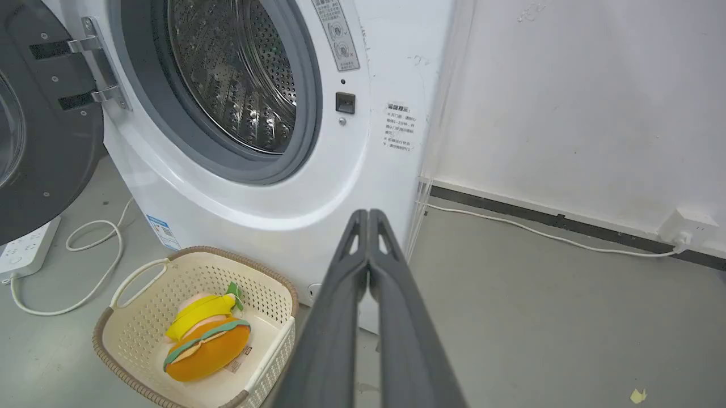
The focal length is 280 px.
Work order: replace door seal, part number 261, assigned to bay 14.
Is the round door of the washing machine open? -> Yes, it is open.
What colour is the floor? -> The floor is grey.
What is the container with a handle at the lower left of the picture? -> It is a basket with small holes in its sides.
nearer the camera? the point at (109, 35) or the basket near (161, 297)
Use a full sentence. -> Of the point at (109, 35) and the basket near (161, 297), nearest the camera position is the point at (109, 35).
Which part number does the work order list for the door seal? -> The work order lists part number 261.
